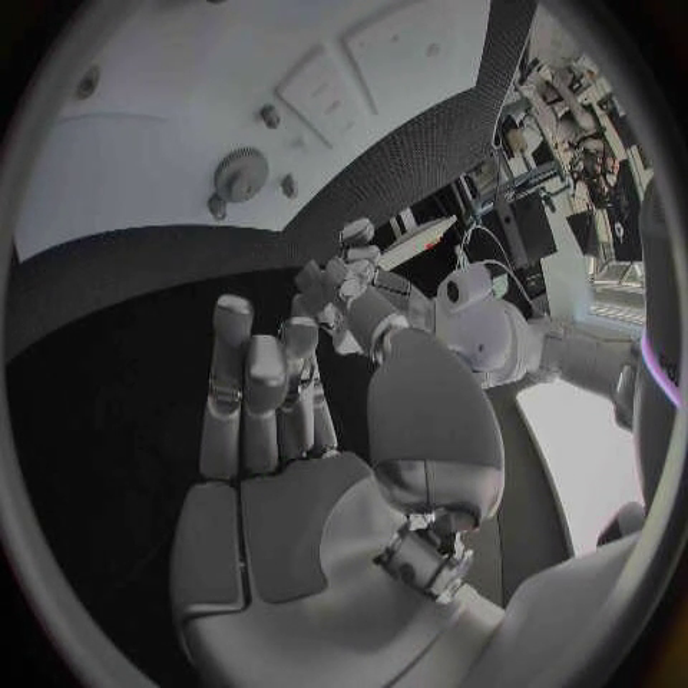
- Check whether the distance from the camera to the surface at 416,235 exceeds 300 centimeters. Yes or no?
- no
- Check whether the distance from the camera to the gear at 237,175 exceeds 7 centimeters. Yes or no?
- yes
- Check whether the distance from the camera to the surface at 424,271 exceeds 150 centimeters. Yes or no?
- yes
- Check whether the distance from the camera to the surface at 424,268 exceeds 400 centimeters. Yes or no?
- no
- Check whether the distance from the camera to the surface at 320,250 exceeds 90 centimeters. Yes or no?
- no
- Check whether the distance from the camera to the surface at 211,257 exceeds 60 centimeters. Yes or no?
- no
